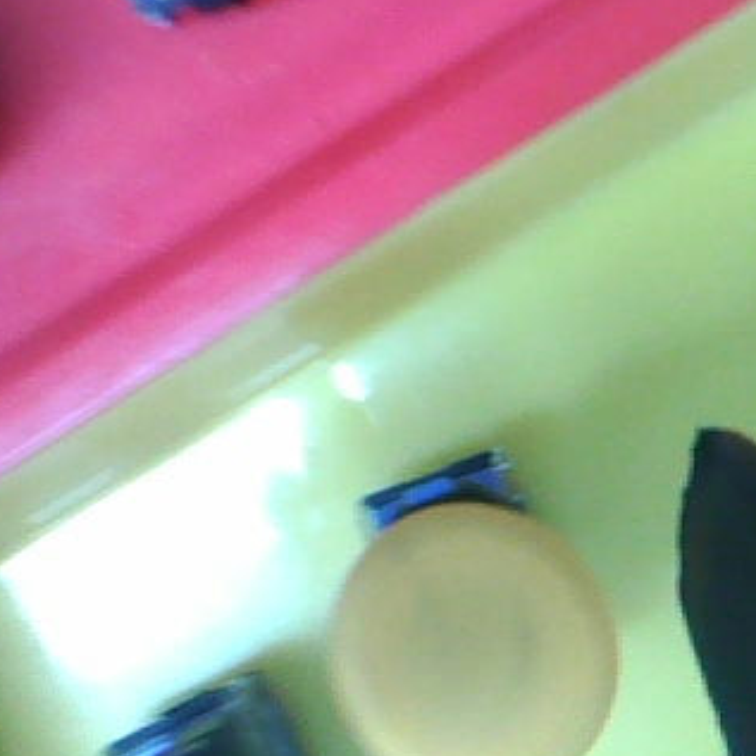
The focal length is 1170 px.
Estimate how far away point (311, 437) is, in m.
0.233
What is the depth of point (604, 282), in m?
0.227
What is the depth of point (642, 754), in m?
0.222
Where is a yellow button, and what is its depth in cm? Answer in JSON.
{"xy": [473, 628], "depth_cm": 15.4}
